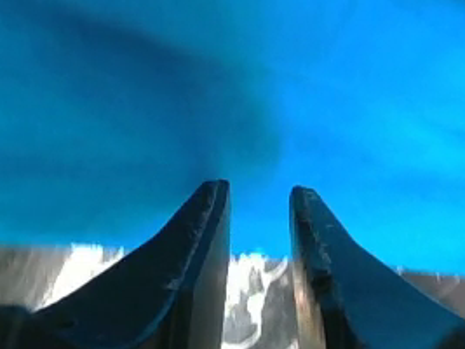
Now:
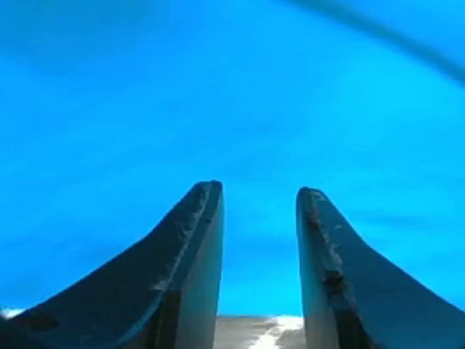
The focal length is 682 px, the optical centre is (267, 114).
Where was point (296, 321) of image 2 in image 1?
hidden
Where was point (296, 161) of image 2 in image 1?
[454, 82]
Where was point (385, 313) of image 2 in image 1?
on the gripper
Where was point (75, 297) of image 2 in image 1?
on the gripper
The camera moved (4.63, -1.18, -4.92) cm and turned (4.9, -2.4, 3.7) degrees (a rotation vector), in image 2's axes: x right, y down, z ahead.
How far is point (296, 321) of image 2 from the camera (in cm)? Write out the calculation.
Match in image 1: hidden, so can't triangulate
Estimated depth ≈ 27.3 cm
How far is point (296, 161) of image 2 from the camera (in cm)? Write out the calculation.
Match in image 1: (454, 82)
Lens distortion: small
Corrected for the turn = (454, 82) rotated by (-4.9, 2.4, -3.7) degrees = (484, 127)
Parallax in x = 484 − 296 = 188 px
Pixels from centre = 484 − 267 = 217 px
Depth = (focal length × move right − pixels from centre × move ahead) ÷ parallax = (682 × 4.63 − 217 × (-4.92)) ÷ 188 = (3157.66 − (-1067.64)) ÷ 188 = 4225.3 ÷ 188 = 22.5 cm
